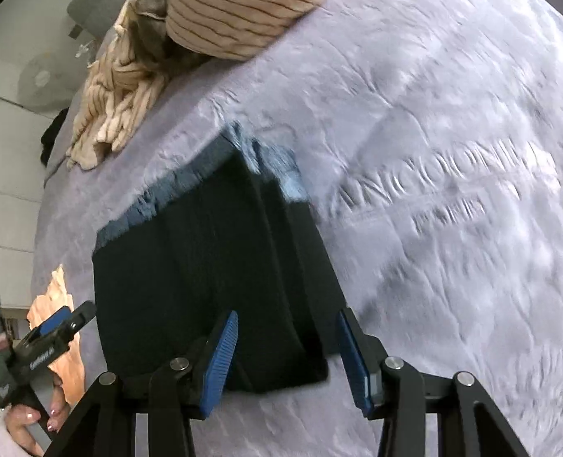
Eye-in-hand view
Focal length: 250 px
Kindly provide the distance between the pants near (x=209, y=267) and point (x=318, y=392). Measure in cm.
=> 12
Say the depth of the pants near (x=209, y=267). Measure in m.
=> 0.17
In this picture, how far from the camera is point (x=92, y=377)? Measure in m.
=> 0.31
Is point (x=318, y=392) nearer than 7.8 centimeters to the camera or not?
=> no
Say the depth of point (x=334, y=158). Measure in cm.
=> 20
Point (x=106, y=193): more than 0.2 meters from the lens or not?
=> yes
